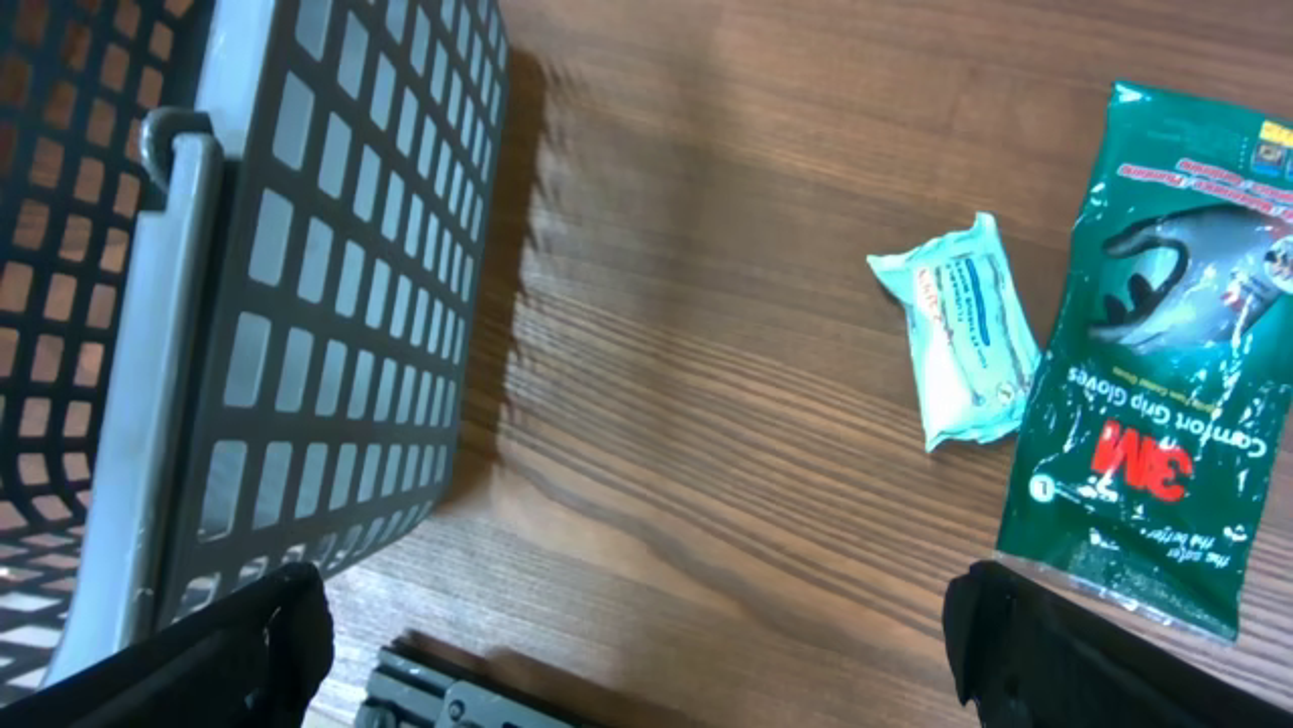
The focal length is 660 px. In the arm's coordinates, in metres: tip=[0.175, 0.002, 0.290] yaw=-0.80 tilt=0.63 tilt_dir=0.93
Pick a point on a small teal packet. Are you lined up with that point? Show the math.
Small teal packet: pixel (976, 354)
Spot straight below the gripper: (700, 503)
Gap right in the image ≈ 0.152 m
Gap up in the image ≈ 0.084 m
Image right, in the arm's axes = (cos(yaw), sin(yaw)) = (cos(-0.80), sin(-0.80)) = (0.697, -0.717)
Image up, in the arm's axes = (-sin(yaw), cos(yaw)) = (0.717, 0.697)
Move = gap right * image right + gap up * image up = 0.152 * (0.697, -0.717) + 0.084 * (0.717, 0.697) = (0.166, -0.050) m
New position = tip + move = (0.175, 0.002) + (0.166, -0.050) = (0.341, -0.048) m
Distance to move = sqrt(0.166^2 + (-0.050)^2) = 0.173 m
Lined up (within 0.02 m)? 0.173 >= 0.02, so no
